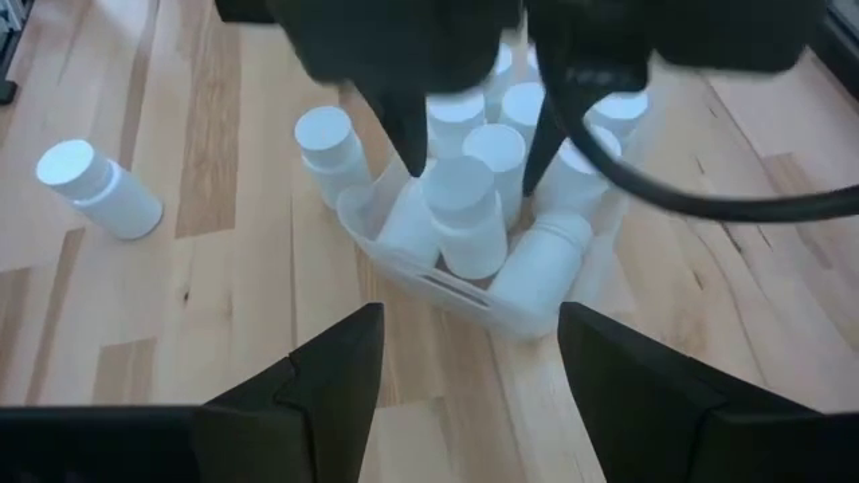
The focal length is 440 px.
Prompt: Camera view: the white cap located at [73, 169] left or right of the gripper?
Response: In this image, the white cap located at [73, 169] sits on the gripper's left.

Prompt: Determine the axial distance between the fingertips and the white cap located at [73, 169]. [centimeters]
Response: Along where the gripper points, the separation between its tips and the white cap located at [73, 169] is 17.2 cm.

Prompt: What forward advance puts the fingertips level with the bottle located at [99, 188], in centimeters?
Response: The gripper's remaining advance to be level with the bottle located at [99, 188] is 18.0 cm.

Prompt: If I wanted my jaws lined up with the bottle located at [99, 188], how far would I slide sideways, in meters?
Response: The TCP must translate sideways to align with the bottle located at [99, 188], by 0.228 m left.

